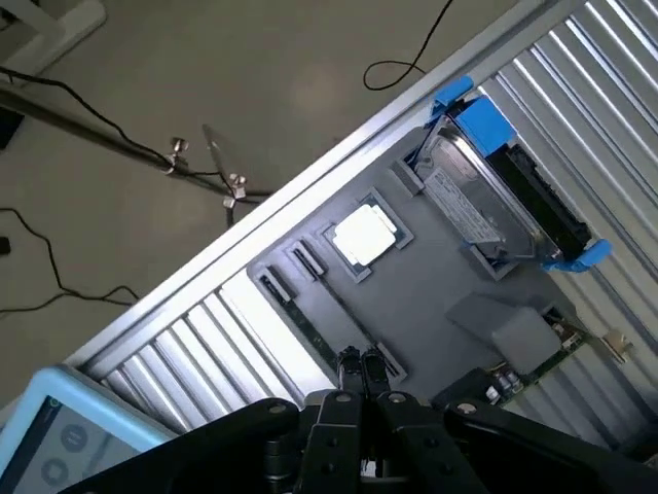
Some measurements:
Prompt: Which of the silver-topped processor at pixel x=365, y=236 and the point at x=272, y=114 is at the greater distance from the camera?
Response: The point at x=272, y=114.

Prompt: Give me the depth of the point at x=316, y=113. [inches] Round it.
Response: 47 in.

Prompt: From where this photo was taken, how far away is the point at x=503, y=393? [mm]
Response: 279 mm.

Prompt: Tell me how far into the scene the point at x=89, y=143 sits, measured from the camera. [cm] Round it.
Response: 123 cm.

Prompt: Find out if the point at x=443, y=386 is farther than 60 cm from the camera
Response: No.

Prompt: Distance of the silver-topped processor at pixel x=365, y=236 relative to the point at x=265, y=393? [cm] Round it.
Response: 17 cm.

